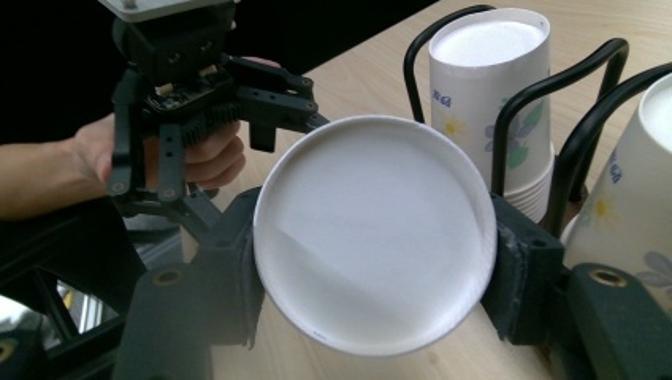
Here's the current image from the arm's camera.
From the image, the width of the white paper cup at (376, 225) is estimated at 0.053m.
